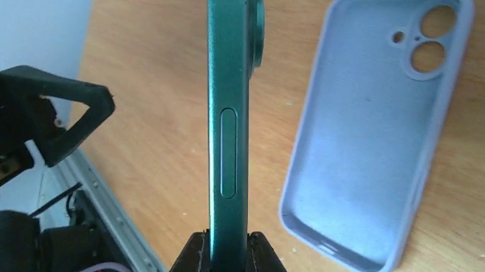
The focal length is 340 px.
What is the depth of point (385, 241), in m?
0.18
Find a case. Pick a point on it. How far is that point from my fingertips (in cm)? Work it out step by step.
Where the fingertips would meet: at (227, 250), depth ≈ 9.5 cm
Case: at (374, 115), depth ≈ 18.7 cm
Forward = object depth − fingertip depth = 18.7 − 9.5 = 9.2 cm
Right of the fingertips ≈ 8.2 cm
Down from the fingertips ≈ -4.2 cm
Straight-line distance = √(forward² + right² + down²) = √(9.2² + 8.2² + (-4.2)²) = 13.0 cm
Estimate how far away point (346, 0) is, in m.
0.20
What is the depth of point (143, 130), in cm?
39.3
